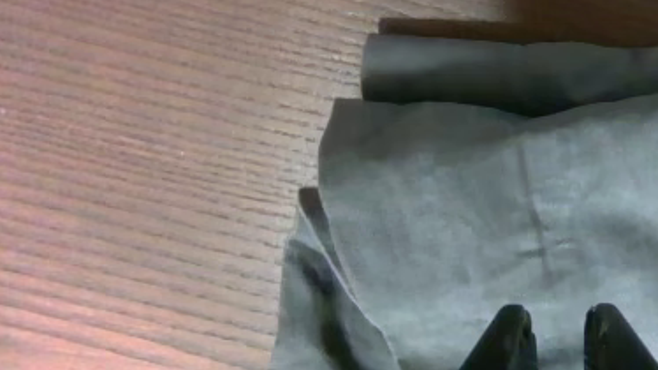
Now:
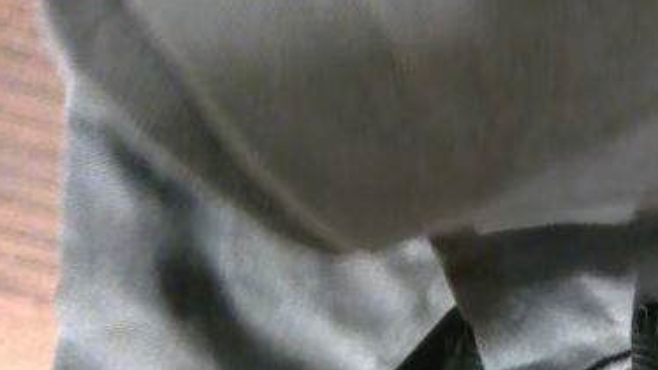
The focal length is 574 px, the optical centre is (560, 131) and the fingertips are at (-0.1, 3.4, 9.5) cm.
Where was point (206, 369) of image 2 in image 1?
out of view
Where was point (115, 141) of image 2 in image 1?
[303, 265]
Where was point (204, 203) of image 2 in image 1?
[340, 294]
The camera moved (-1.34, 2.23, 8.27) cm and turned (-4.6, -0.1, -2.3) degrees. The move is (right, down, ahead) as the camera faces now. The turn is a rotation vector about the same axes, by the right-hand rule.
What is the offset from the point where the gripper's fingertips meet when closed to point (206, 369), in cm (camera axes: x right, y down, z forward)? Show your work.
In image 1: out of view, so can't triangulate
Depth by eye ≈ 11.4 cm
Right of the camera = (x − centre x) × depth ÷ focal length = (206 − 560) × 11.4 ÷ 574 = -7.0 cm
Down from the camera = (y − centre y) × depth ÷ focal length = (369 − 131) × 11.4 ÷ 574 = 4.7 cm
From the fingertips = (right, down, depth) − fingertips = (-7.0, 4.7, 11.4) − (-0.1, 3.4, 9.5) = (-6.9, 1.3, 1.9) cm
Would closing now pinch that exact spot? no
